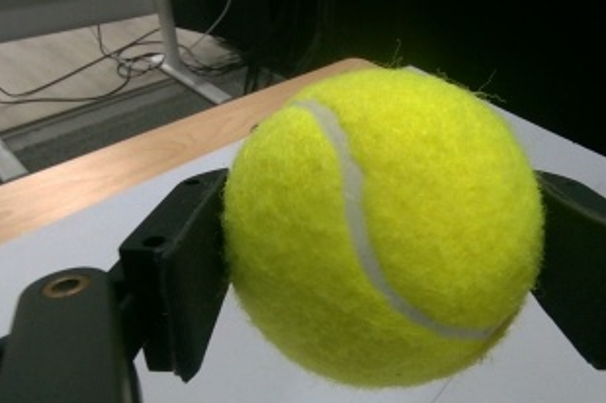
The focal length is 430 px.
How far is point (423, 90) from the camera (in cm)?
6.8
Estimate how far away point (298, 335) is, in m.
0.07
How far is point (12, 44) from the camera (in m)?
2.02
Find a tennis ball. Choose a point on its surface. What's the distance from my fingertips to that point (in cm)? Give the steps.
Where the fingertips would meet: pixel (366, 216), depth ≈ 10.8 cm
Tennis ball: pixel (384, 218), depth ≈ 5.9 cm
Forward = object depth - fingertip depth = 5.9 - 10.8 = -4.9 cm
Right of the fingertips ≈ 0.0 cm
Down from the fingertips ≈ 0.2 cm
Straight-line distance = √(forward² + right² + down²) = √((-4.9)² + 0.0² + 0.2²) = 4.9 cm
